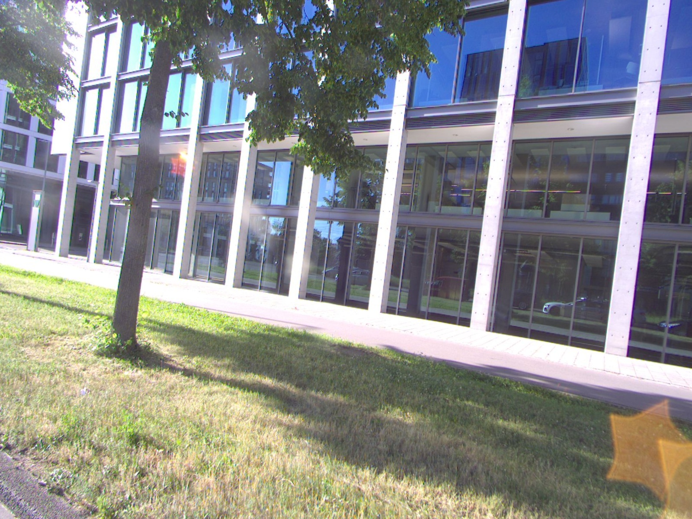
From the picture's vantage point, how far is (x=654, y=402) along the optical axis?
6907 millimetres

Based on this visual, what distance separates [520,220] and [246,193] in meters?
11.7

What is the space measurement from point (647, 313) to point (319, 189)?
12233 mm

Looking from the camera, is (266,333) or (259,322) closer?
(266,333)

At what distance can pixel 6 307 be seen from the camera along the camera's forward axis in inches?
295

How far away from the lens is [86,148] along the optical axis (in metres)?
27.1

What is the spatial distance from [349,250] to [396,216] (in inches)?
201

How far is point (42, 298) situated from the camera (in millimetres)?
8966

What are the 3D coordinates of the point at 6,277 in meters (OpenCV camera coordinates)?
(-9.96, 0.51, 12.57)

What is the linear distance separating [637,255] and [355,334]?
7.96 m

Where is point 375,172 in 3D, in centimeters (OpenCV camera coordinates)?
(43, -119, 615)

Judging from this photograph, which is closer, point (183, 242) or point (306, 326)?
point (306, 326)

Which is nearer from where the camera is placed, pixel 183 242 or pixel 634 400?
pixel 634 400

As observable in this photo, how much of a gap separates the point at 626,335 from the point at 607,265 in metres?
2.86

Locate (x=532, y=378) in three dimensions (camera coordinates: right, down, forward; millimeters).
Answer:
(3391, 2085, 7683)

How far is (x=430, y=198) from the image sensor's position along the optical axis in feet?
60.6

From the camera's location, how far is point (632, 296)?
37.7ft

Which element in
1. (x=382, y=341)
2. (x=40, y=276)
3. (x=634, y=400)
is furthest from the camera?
(x=40, y=276)

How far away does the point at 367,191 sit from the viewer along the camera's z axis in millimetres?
30536

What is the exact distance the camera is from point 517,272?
48.9 feet

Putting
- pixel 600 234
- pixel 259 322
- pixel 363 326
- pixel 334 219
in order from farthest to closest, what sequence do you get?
pixel 334 219
pixel 600 234
pixel 363 326
pixel 259 322

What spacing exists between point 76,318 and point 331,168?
5.09m

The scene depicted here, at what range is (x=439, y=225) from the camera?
16.3 meters
